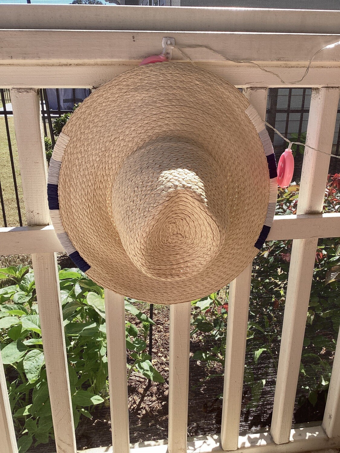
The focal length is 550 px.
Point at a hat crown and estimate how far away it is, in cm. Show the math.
Location: (167, 209)
Endpoints: (161, 138), (173, 279)
Apparent span = sqrt((173 - 161)^2 + (279 - 138)^2) = 142 px
Real span: about 22.5 cm
Depth = focal length * real span / apparent span = 550 * 22.5 / 142 = 87.1 cm
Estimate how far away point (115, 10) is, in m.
0.950
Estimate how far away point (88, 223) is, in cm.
96.9
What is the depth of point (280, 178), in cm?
102.9
